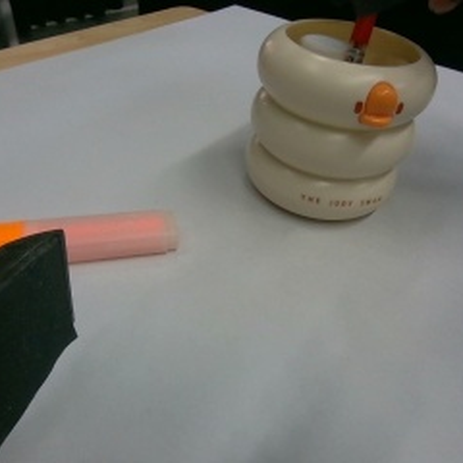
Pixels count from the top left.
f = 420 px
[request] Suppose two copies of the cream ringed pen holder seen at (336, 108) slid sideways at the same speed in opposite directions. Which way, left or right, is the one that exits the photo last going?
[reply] left
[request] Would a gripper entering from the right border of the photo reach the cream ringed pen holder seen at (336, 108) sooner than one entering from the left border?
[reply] yes
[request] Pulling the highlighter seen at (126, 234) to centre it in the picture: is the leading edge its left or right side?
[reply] right
